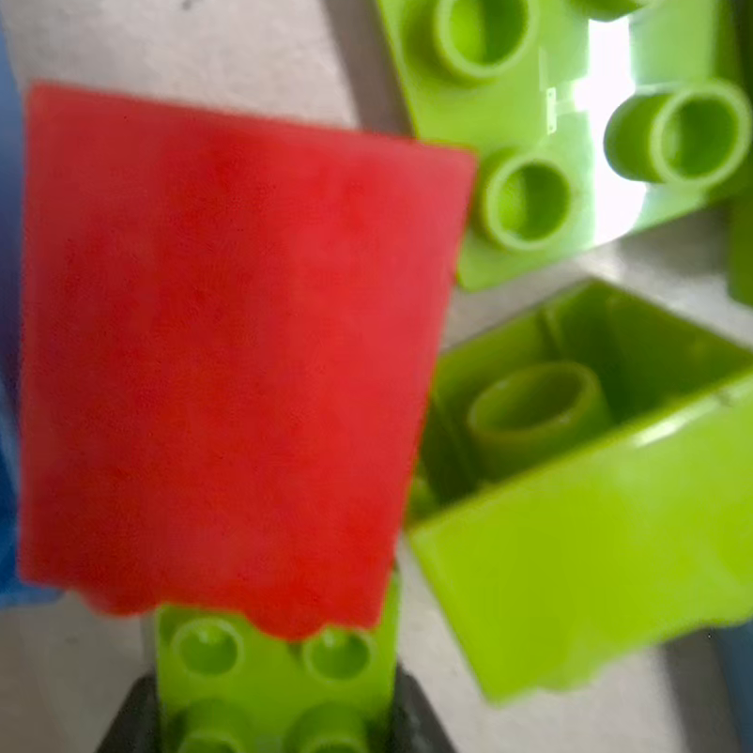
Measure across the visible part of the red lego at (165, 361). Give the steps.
Real span ≈ 3.1 cm
Opposite edges: (23, 339), (425, 402)
Apparent span = √((425 − 23)² + (402 − 339)²) = 407 px
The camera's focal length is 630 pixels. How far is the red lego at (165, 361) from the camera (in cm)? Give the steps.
Depth = focal length × real span / apparent span = 630 × 3.1 / 407 = 4.8 cm
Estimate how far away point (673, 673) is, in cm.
9.2
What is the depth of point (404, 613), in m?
0.09
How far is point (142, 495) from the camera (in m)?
0.05
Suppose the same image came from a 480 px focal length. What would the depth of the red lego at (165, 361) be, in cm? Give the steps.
Depth = focal length × real span / apparent span = 480 × 3.1 / 407 = 3.7 cm
